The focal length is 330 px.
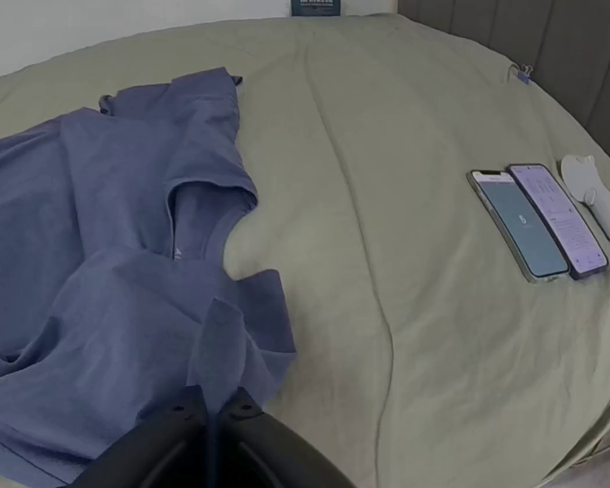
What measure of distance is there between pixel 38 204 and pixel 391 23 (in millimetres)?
983

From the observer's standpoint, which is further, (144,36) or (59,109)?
(144,36)

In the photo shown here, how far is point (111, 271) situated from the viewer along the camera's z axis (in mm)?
176

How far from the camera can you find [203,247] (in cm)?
24.4

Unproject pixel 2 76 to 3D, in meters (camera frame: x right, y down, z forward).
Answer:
(-0.839, -0.518, 0.594)

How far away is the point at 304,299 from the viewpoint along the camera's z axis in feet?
0.76

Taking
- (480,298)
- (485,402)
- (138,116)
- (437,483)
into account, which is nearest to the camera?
(437,483)

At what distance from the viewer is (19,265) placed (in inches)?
8.43

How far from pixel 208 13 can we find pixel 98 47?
0.38m

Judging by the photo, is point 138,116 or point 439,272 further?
point 138,116

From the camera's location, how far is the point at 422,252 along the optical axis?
27.0 cm

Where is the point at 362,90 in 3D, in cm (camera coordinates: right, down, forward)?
(9.2, -21.9, 45.0)

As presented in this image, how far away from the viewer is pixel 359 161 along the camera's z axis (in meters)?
0.34

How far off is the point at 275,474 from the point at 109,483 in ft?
0.12

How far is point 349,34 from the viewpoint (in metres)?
0.67

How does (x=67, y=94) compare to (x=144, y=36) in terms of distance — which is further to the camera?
(x=144, y=36)

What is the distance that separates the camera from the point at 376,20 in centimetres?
83.4

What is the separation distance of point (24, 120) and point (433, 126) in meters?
0.63

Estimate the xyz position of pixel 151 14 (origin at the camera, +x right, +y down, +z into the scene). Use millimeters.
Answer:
(-440, -749, 811)

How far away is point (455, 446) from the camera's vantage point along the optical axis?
17.6 centimetres

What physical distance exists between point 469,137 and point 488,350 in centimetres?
28.9

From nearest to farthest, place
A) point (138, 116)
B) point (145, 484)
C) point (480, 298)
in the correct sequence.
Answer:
point (145, 484), point (480, 298), point (138, 116)

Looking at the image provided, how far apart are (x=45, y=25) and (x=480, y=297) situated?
1.32 meters
